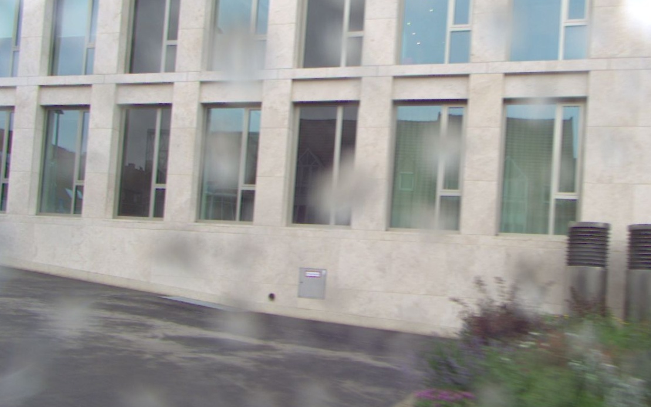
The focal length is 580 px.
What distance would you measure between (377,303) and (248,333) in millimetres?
4415

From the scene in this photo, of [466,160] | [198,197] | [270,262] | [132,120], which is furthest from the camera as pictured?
[132,120]

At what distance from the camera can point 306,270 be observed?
14884 mm

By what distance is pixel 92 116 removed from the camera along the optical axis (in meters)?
18.0

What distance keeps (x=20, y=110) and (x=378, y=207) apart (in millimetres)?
11718

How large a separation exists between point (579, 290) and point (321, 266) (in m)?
6.33

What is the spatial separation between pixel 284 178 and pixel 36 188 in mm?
8200

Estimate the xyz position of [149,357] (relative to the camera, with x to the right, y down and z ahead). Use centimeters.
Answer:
(-477, 407, 1610)

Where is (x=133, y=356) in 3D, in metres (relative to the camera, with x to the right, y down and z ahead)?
(-5.25, 4.07, 16.26)

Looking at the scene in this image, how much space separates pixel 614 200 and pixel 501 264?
9.35 ft

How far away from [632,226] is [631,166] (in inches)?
70.1

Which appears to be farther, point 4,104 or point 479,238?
point 4,104

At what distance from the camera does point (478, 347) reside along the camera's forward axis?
6.04 metres

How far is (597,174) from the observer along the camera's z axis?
12730 millimetres

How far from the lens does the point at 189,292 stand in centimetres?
1606

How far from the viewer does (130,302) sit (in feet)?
45.5

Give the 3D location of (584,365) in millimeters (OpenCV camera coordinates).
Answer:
(2136, 1275, 4478)

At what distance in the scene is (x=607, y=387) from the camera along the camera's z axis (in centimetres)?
455

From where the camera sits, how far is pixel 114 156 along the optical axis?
697 inches

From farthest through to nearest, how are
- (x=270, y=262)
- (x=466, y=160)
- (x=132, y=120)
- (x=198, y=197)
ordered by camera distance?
(x=132, y=120) > (x=198, y=197) > (x=270, y=262) > (x=466, y=160)

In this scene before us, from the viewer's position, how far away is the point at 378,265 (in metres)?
14.3

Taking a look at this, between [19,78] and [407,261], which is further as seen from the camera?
[19,78]

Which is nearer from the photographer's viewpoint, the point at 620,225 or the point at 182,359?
the point at 620,225
